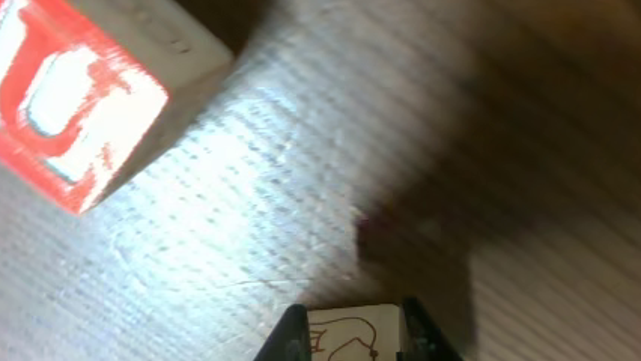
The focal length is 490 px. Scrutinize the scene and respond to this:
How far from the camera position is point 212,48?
94 mm

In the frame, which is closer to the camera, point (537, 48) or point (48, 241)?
point (537, 48)

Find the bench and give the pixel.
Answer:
(315,196)

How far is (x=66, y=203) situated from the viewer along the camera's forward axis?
3.31 inches

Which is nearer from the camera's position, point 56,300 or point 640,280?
point 640,280

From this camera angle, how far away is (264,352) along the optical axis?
0.248 feet

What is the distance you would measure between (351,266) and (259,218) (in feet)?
0.079

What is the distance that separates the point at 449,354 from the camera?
70 mm

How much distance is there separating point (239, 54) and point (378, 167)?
37mm

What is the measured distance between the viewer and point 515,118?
3.71 inches

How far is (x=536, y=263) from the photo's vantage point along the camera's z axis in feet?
0.348

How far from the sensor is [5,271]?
135mm

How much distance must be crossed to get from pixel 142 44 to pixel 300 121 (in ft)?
0.117

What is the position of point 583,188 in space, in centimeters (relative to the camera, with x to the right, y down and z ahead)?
(5.4, 0.2, 9.7)

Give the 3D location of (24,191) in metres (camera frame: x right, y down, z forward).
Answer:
(-0.073, 0.003, 0.123)

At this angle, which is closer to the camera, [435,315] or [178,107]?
[178,107]

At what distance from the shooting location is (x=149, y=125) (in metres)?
0.076

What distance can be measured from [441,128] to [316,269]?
4.5 cm
